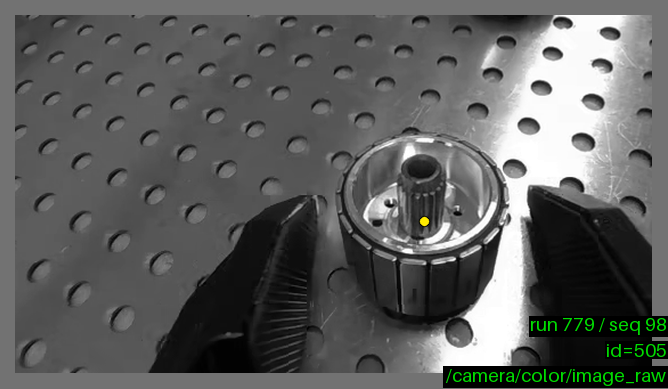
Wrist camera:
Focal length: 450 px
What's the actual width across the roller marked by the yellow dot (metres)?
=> around 0.033 m
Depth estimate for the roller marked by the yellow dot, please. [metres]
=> around 0.089 m
